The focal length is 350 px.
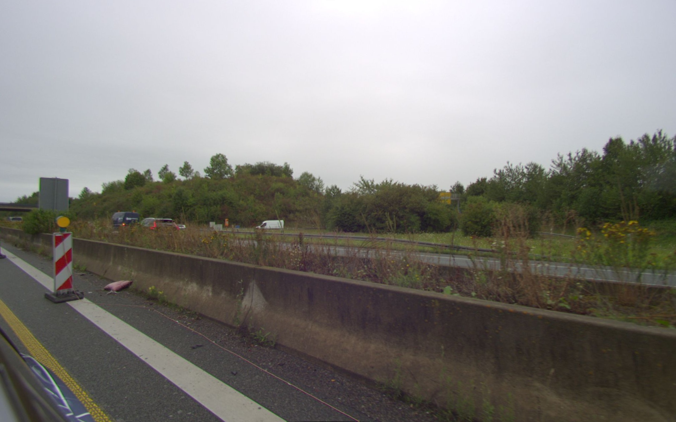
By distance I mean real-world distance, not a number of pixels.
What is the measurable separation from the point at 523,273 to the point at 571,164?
50859 mm

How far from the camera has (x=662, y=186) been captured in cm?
3881

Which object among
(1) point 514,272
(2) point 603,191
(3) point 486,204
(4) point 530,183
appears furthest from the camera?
(4) point 530,183

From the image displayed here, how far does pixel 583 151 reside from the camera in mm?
51308

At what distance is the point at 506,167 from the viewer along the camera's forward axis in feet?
230

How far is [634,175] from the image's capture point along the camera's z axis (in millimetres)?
40474

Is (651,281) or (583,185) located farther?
(583,185)

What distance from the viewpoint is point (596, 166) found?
47.9 metres

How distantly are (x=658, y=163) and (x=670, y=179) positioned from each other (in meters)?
2.39

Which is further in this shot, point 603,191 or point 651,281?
point 603,191

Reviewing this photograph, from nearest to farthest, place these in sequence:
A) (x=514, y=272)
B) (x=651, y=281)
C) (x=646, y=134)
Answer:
1. (x=651, y=281)
2. (x=514, y=272)
3. (x=646, y=134)

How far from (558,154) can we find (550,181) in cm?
525

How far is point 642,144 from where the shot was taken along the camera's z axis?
135 feet

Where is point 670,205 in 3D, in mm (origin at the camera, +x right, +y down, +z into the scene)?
(37243, -432, 38705)

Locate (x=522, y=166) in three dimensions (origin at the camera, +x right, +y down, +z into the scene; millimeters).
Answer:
(38242, -8547, 70769)

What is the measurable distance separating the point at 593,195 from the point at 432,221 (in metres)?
22.0

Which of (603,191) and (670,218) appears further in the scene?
(603,191)

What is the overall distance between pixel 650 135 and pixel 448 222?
24692 mm

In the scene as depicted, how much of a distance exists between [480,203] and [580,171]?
89.8ft

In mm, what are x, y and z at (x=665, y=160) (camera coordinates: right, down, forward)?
(37096, -5379, 39132)

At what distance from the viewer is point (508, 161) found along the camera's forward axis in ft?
230

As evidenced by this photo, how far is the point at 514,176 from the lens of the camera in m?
69.6

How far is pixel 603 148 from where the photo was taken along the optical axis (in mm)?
48838
